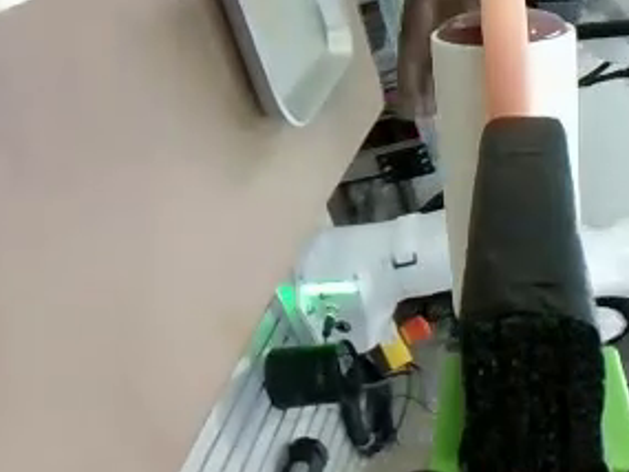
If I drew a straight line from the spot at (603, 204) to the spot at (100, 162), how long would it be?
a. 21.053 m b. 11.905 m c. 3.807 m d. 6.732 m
c.
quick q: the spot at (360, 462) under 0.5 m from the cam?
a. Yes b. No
b.
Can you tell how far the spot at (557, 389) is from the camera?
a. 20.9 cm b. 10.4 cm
b.
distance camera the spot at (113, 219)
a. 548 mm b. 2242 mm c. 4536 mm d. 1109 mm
a.
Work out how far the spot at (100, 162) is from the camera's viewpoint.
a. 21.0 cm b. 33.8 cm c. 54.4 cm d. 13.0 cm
c.
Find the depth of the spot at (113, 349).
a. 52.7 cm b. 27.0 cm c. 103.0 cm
a.
